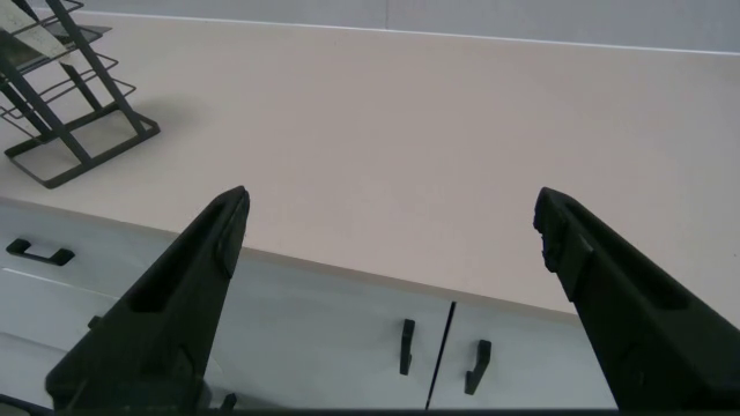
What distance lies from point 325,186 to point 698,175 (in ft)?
1.26

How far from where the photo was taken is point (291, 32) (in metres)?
0.63

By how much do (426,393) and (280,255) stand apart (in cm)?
31.0

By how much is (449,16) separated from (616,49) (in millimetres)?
272

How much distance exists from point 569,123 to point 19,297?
92.5cm

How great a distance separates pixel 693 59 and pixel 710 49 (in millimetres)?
143

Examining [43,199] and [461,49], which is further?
[461,49]

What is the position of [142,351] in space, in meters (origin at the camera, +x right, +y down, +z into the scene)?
(-0.039, 0.025, 0.065)

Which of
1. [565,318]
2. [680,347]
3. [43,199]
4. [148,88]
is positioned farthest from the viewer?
[148,88]

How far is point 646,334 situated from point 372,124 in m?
0.40

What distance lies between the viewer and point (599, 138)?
1.397 feet

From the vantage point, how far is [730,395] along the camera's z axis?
5.9cm

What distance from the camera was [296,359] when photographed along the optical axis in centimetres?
54.1

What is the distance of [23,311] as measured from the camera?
710mm

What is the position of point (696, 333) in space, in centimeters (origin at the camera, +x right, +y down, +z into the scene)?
(6.0, 2.3, 6.8)

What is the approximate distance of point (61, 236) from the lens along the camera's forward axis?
48.7 cm

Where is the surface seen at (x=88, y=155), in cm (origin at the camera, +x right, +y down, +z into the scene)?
(-30.9, -5.9, 41.6)

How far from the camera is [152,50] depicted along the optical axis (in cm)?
60.9

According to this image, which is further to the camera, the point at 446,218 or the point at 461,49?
the point at 461,49

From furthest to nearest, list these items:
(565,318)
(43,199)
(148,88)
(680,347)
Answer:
1. (148,88)
2. (43,199)
3. (565,318)
4. (680,347)

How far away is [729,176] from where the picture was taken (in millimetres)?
383

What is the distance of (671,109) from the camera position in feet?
1.51

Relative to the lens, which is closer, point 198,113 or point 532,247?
point 532,247
